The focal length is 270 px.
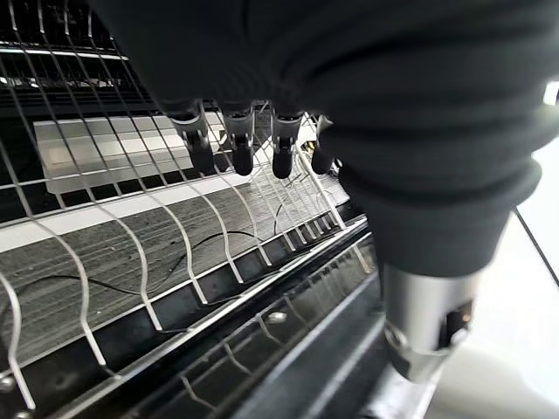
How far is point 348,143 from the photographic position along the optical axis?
0.062m

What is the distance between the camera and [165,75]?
2.94 inches

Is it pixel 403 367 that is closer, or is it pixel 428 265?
pixel 428 265

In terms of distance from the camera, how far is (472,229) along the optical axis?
0.062 m

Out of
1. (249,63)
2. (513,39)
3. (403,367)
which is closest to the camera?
(513,39)

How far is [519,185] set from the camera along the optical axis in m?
0.056

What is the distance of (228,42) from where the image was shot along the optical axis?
6.1cm

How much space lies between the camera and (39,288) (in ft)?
1.761

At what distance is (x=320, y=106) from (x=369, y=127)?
0.042 feet

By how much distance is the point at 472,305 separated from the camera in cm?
7.9

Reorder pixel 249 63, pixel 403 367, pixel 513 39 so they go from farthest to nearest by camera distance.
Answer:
1. pixel 403 367
2. pixel 249 63
3. pixel 513 39

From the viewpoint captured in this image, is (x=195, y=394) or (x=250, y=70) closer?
(x=250, y=70)

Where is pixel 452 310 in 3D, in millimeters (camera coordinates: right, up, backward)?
(47, -24, -78)

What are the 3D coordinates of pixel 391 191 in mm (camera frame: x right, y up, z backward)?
(24, 8, -63)

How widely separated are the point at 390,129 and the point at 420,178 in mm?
12

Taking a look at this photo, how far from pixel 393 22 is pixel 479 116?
0.022 metres

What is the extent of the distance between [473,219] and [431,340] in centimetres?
4.3

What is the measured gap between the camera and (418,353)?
8.8cm

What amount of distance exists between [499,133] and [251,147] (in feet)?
0.495

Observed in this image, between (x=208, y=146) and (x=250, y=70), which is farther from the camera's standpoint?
(x=208, y=146)

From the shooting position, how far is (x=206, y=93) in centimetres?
7.9

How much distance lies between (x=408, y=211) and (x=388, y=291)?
0.108 ft

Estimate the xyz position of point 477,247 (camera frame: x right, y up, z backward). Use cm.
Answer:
(4.6, -0.5, -6.6)
